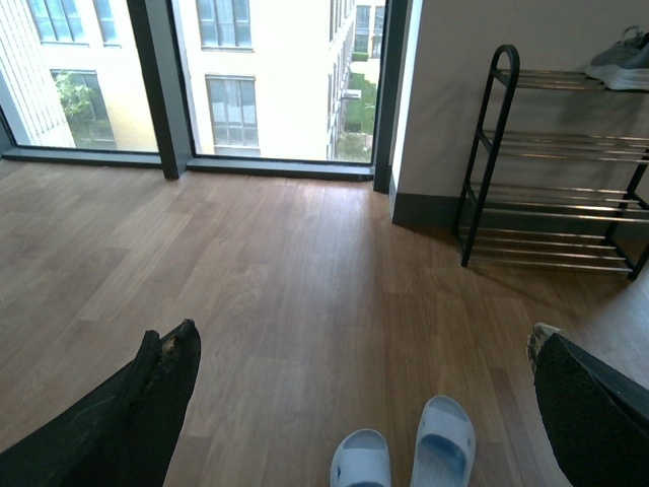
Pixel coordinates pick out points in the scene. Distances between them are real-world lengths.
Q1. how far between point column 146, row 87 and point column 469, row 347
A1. 1.29 metres

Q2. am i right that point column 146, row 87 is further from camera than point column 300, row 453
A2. Yep

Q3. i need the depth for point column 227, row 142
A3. 1.68 metres

